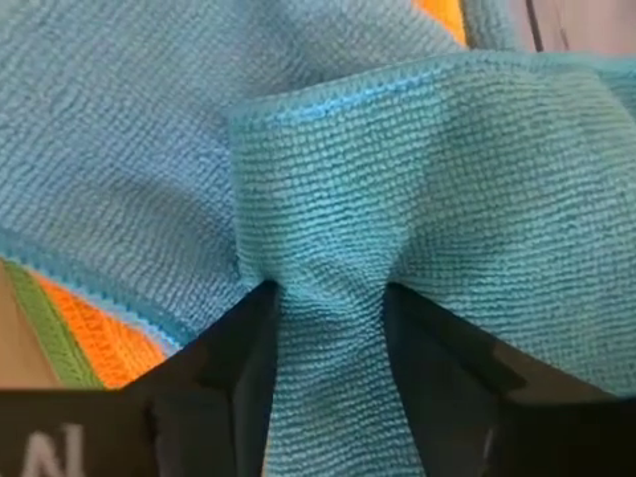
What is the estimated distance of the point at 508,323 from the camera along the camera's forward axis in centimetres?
11.1

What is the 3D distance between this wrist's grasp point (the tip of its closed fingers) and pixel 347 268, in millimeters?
13

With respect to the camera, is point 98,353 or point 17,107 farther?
point 98,353

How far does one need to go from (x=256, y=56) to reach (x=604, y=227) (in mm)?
101

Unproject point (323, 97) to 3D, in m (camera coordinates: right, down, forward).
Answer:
(0.001, -0.032, 0.098)

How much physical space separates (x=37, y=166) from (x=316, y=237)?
0.071m

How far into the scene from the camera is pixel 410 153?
104 mm

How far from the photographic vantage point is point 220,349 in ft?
0.230

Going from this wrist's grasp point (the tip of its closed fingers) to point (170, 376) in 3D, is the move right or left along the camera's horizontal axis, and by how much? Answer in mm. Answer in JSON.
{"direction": "left", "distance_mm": 23}

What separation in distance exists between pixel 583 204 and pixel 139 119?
115 mm

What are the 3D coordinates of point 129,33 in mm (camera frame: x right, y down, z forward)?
(-50, -55, 110)

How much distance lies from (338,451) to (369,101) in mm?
84

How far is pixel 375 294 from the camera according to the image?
4.26 inches

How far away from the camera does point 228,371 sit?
0.214 feet

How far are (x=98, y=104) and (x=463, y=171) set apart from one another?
9.4cm

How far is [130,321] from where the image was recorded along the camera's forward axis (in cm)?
10.6

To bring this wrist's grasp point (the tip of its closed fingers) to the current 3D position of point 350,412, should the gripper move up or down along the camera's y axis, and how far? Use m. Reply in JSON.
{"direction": "down", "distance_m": 0.024}

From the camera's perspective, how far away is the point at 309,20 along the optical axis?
0.395 ft

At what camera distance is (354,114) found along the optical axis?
100 millimetres

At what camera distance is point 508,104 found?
10.5 centimetres

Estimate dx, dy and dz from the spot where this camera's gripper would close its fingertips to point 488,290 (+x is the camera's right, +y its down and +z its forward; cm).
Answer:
(4.0, -0.6, 0.0)

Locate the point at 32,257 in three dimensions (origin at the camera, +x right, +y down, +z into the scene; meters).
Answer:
(-0.069, 0.005, 0.098)

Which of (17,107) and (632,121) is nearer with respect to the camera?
(17,107)
